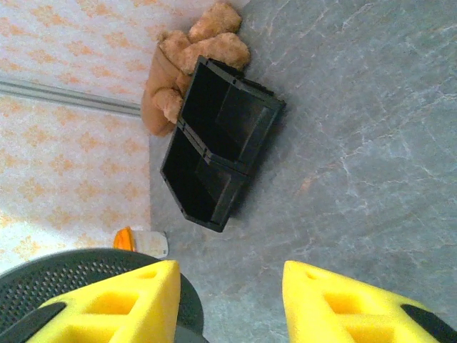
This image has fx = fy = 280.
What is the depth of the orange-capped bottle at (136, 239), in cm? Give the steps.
Real size ≈ 12.6 cm
Endpoints: (115, 235), (167, 247)
Size in the image = √((167 - 115)² + (247 - 235)²) = 53 px
Depth = focal length × real size / size in the image = 280 × 12.6 / 53 = 66.6 cm
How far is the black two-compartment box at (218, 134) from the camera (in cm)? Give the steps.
Real size ≈ 24.4 cm
Endpoints: (183, 214), (244, 78)
Size in the image = √((244 - 183)² + (214 - 78)²) = 149 px
Depth = focal length × real size / size in the image = 280 × 24.4 / 149 = 45.9 cm
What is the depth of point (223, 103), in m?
0.536
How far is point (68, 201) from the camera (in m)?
0.742
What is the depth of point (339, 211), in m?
0.338
